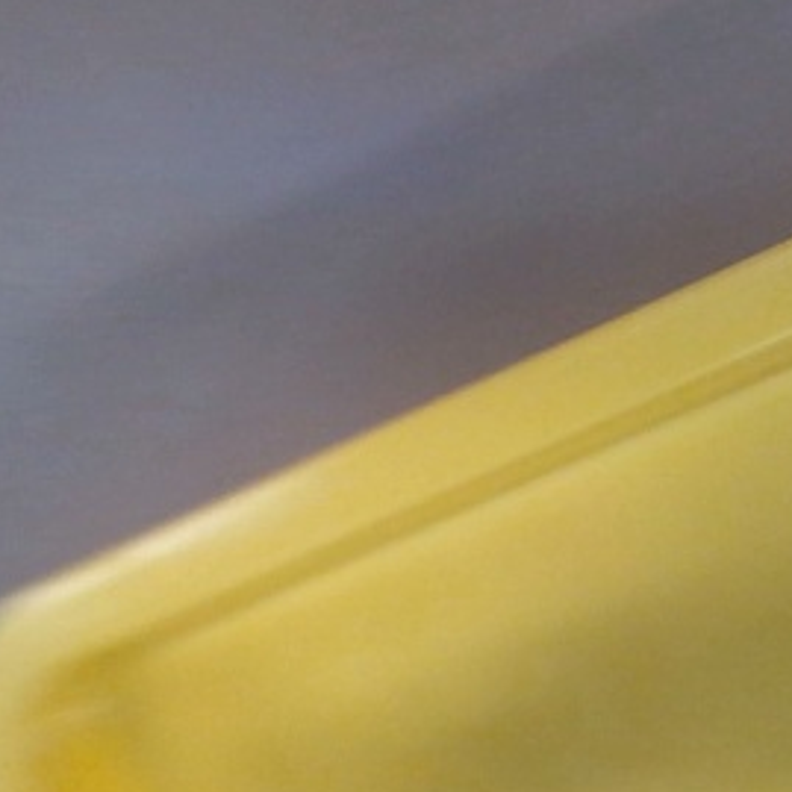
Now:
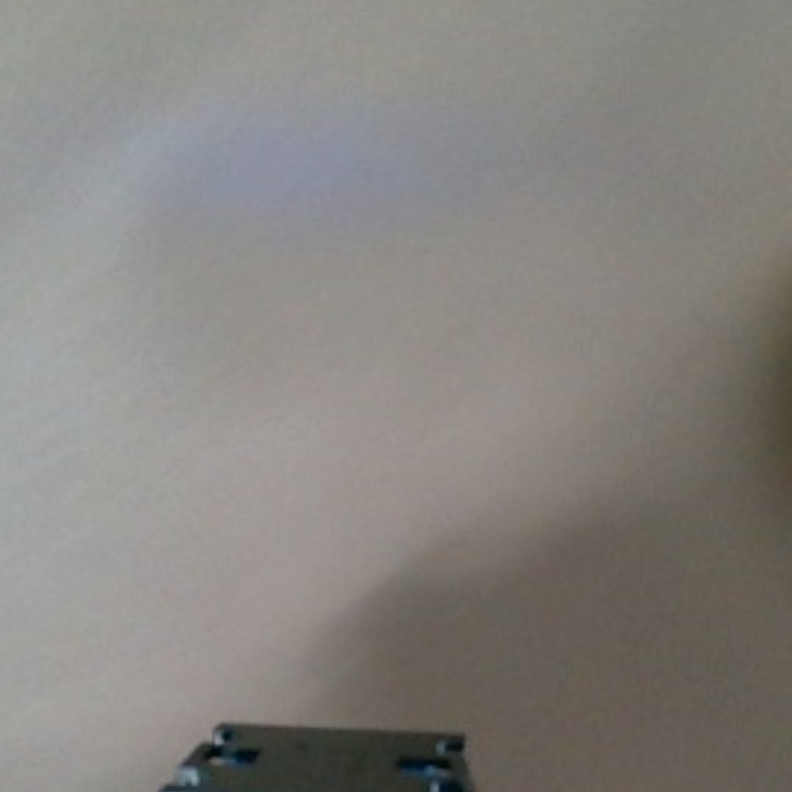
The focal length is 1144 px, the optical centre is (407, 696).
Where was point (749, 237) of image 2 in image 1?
out of view
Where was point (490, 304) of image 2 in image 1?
out of view
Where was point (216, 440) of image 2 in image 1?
out of view
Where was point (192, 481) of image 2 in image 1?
out of view
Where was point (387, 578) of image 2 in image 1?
out of view
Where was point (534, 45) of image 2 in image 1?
out of view
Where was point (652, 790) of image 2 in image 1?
out of view
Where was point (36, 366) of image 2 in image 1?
out of view
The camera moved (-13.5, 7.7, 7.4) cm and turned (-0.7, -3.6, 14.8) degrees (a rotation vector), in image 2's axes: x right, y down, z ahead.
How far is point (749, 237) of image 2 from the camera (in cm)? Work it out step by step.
Same point in image 1: out of view, so can't triangulate
Depth by eye ~ 16.7 cm
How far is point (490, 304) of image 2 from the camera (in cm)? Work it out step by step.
Same point in image 1: out of view, so can't triangulate
Depth by eye ~ 17.1 cm
